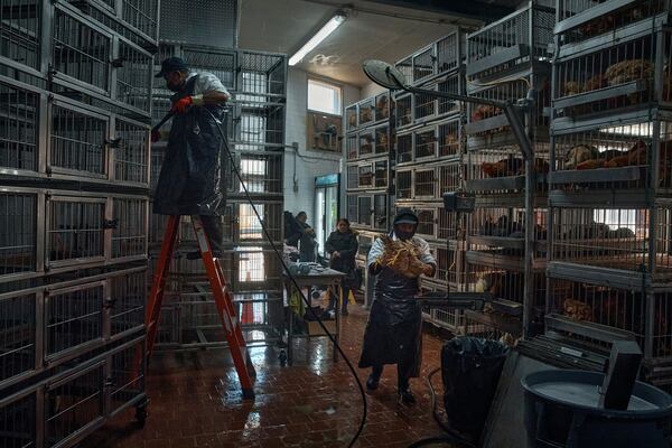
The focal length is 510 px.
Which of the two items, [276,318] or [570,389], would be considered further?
[276,318]

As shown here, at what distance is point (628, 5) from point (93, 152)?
11.0 feet

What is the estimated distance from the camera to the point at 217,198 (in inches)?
164

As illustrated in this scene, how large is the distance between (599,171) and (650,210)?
37cm

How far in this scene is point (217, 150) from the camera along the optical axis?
406 cm

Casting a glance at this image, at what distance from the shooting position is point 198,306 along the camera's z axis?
5867 millimetres

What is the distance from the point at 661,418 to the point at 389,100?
6.48 m

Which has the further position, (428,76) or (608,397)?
(428,76)

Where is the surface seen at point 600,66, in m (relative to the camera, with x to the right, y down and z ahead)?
(1.83, -1.09, 3.56)

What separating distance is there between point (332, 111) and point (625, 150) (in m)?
10.2

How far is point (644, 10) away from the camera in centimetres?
326

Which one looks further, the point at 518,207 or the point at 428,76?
the point at 428,76

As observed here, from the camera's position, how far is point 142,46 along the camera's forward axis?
378 centimetres

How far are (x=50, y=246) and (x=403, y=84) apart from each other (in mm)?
2297

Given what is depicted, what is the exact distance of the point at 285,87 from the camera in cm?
559

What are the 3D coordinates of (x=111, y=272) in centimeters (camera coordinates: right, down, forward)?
(-139, 30, 318)

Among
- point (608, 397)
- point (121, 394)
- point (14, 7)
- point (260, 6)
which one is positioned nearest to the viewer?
point (608, 397)

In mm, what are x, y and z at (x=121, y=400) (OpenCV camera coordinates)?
(-1488, 1224, 3568)

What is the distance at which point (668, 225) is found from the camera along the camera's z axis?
3.17 m

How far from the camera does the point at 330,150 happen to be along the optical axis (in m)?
12.9

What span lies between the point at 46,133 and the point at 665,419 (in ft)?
10.2

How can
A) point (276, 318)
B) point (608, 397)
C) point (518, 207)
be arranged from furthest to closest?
point (276, 318) > point (518, 207) > point (608, 397)

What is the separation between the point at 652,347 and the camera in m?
3.06
